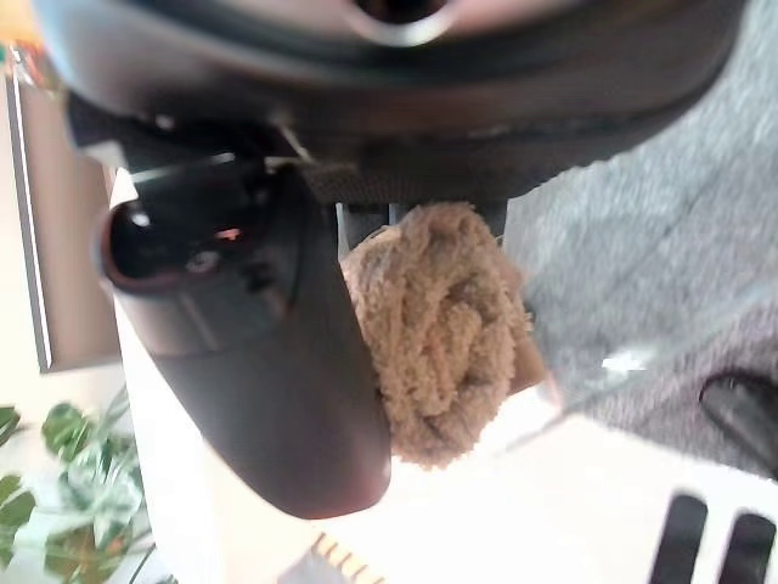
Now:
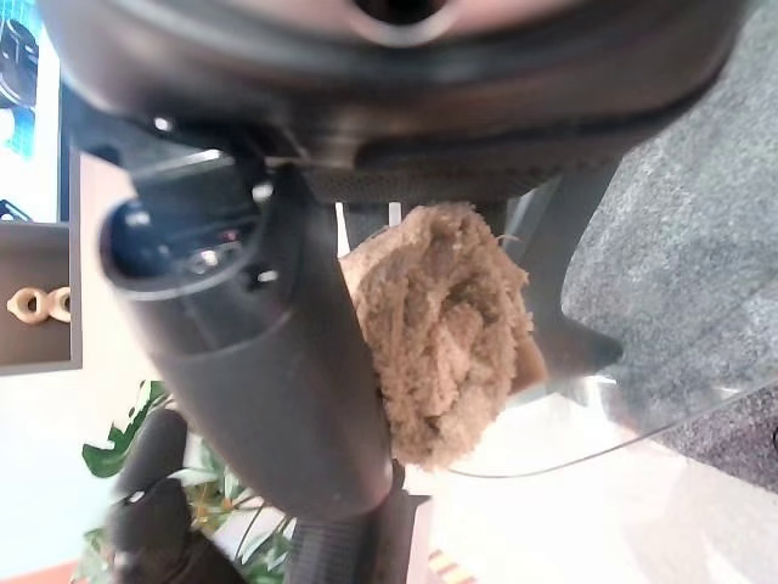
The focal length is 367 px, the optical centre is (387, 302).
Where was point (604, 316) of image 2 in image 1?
hidden
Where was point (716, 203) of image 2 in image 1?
hidden
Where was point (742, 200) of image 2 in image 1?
hidden
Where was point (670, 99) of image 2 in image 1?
on the gripper
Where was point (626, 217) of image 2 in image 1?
hidden
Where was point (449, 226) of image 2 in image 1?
moved
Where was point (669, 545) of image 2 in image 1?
[598, 529]
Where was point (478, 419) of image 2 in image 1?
moved
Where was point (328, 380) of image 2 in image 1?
on the gripper
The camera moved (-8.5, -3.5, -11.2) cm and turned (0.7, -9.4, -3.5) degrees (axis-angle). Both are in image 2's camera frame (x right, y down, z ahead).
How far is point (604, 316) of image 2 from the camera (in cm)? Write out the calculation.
Same point in image 1: hidden, so can't triangulate
Estimated depth ~ 61.6 cm
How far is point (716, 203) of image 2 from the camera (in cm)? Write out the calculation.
Same point in image 1: hidden, so can't triangulate
Estimated depth ~ 47.6 cm
